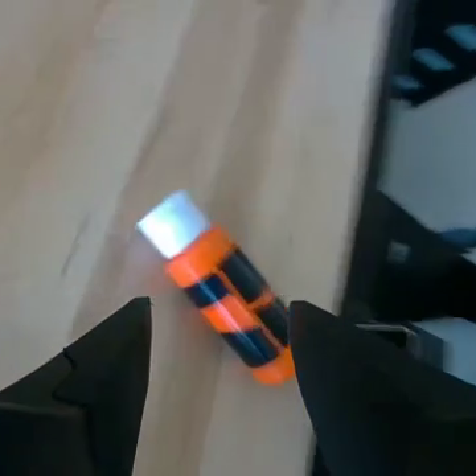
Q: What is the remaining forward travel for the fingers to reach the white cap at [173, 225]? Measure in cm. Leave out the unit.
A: 8.5
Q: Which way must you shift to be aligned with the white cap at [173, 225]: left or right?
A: left
